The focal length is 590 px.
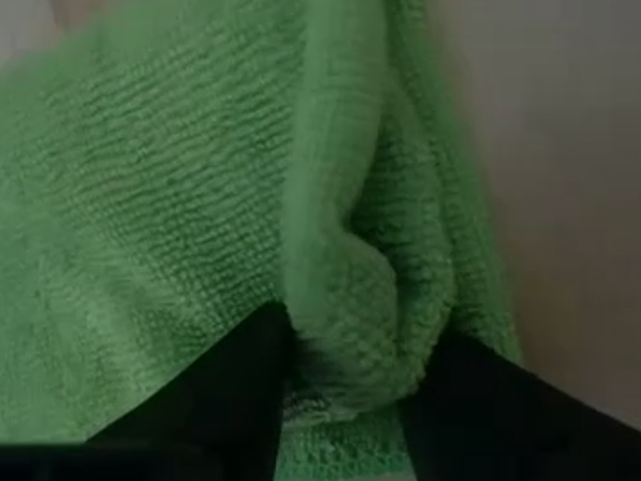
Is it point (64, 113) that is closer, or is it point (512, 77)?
point (512, 77)

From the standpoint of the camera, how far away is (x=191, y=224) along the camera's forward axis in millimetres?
119

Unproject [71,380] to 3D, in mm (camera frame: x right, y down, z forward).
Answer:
(-59, 33, 137)

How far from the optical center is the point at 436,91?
0.345 feet

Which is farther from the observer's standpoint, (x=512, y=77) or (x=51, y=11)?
(x=51, y=11)

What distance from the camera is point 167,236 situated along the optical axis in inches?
4.78

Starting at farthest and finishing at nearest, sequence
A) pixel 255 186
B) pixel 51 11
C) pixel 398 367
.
1. pixel 51 11
2. pixel 255 186
3. pixel 398 367

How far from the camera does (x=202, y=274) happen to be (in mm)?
120

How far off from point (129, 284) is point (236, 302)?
2.6 centimetres

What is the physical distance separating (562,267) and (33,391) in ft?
0.406

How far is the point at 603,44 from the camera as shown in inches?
3.89

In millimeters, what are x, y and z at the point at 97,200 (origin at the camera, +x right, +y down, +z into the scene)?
(-49, -9, 127)

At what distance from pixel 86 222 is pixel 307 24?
0.214ft

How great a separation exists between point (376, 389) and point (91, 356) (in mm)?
73

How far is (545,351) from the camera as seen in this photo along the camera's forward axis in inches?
4.18

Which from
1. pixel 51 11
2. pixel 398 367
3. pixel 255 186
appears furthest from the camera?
pixel 51 11

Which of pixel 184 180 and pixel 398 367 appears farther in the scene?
pixel 184 180

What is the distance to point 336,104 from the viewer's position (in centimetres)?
10.0

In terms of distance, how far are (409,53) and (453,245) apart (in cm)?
3.5

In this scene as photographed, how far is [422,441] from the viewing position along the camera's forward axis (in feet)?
0.292

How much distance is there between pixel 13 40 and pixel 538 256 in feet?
0.448

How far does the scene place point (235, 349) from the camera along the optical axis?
8.4 cm

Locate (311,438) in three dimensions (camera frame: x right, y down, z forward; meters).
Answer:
(-0.002, 0.038, 0.114)
